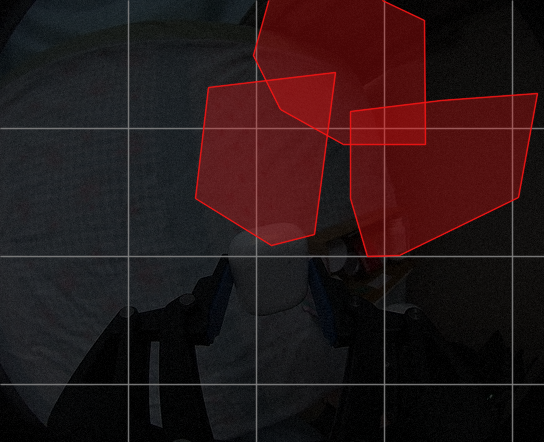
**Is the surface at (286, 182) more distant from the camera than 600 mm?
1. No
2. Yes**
1.

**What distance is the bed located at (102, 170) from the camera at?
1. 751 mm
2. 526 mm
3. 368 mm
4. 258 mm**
4.

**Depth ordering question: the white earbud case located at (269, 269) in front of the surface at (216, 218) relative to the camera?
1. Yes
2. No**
1.

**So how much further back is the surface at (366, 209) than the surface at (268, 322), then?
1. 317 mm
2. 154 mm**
2.

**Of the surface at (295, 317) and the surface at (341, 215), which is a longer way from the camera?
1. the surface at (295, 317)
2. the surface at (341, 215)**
2.

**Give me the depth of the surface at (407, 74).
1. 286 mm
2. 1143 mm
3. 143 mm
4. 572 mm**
4.

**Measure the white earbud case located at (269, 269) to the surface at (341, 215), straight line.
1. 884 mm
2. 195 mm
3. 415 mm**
3.

